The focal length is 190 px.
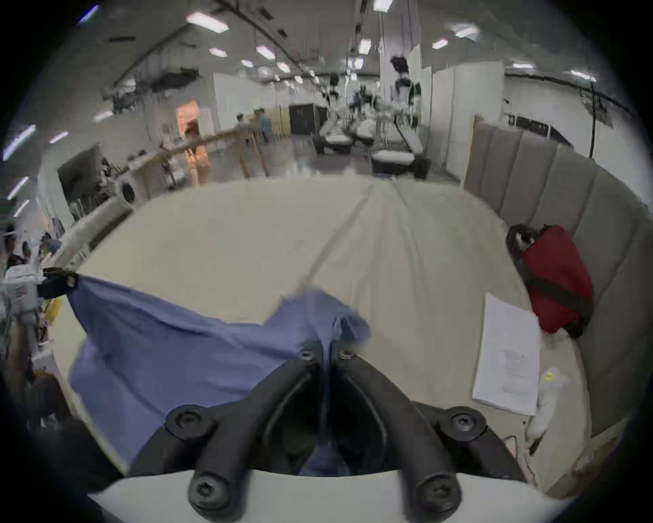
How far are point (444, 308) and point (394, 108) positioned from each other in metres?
2.120

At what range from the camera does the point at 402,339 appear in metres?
0.260

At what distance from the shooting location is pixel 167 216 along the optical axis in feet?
2.230

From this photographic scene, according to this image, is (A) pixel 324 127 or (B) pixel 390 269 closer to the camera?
(B) pixel 390 269

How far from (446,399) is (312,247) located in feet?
1.253

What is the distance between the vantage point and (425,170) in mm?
1891

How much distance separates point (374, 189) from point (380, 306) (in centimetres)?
53.1

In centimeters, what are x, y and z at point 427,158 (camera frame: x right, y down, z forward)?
(118.6, -121.5, 186.5)

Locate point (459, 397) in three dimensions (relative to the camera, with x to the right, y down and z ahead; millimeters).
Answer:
(183, 186, 180)

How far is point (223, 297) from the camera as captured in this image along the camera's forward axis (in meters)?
0.330

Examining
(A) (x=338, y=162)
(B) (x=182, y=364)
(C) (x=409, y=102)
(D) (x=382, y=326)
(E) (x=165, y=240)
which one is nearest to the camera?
(B) (x=182, y=364)

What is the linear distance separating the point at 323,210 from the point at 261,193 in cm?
31.7

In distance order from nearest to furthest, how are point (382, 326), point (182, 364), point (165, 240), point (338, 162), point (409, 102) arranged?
point (182, 364) → point (382, 326) → point (165, 240) → point (409, 102) → point (338, 162)

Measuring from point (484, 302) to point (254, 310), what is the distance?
1.404 feet

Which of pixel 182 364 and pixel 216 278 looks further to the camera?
pixel 216 278

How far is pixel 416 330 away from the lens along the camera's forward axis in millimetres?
269

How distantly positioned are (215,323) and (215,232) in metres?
0.336

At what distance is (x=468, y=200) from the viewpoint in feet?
2.046

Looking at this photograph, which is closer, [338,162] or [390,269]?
[390,269]

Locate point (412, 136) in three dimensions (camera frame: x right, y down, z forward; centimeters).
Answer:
(98.6, -144.5, 177.4)

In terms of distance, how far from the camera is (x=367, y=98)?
1499mm

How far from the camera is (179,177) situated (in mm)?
2986

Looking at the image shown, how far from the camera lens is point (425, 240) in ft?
1.433
